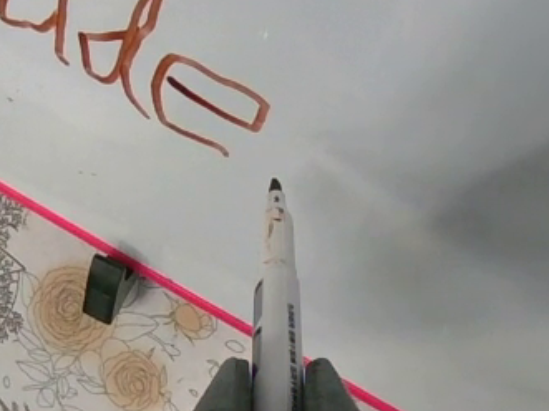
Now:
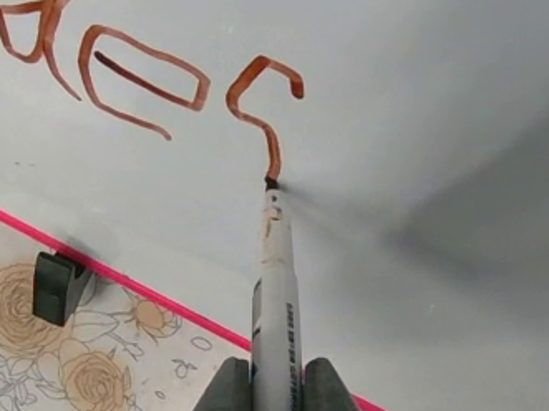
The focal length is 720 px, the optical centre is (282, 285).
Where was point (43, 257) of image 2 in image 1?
[98, 259]
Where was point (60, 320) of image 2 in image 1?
[108, 318]
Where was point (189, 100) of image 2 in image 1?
[249, 122]
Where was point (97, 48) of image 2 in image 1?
[169, 74]
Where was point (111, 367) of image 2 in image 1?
[149, 365]
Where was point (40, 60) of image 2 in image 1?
[116, 81]
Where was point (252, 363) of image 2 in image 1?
on the gripper
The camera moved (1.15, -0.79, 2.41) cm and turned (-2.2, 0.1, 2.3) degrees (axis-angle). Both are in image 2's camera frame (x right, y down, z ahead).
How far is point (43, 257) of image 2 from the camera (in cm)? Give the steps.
Match in image 1: (98, 259)
Lens distortion: small
Without the rotation = (98, 259) rotated by (2.2, -0.1, -2.3) degrees = (95, 239)
Disparity in x = 95 - 43 = 52 px
Pixels from centre = 95 - 282 = -187 px
Depth = (focal length × move right - pixels from centre × move ahead) / disparity = (720 × 1.15 - (-187) × 2.41) / 52 = (828 - (-450.67)) / 52 = 1278.67 / 52 = 24.6 cm
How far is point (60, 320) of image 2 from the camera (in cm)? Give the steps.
Match in image 1: (108, 318)
Lens distortion: small
Without the rotation = (108, 318) rotated by (2.2, -0.1, -2.3) degrees = (108, 297)
Disparity in x = 108 - 60 = 48 px
Pixels from centre = 108 - 282 = -174 px
Depth = (focal length × move right - pixels from centre × move ahead) / disparity = (720 × 1.15 - (-174) × 2.41) / 48 = (828 - (-419.34)) / 48 = 1247.34 / 48 = 26.0 cm
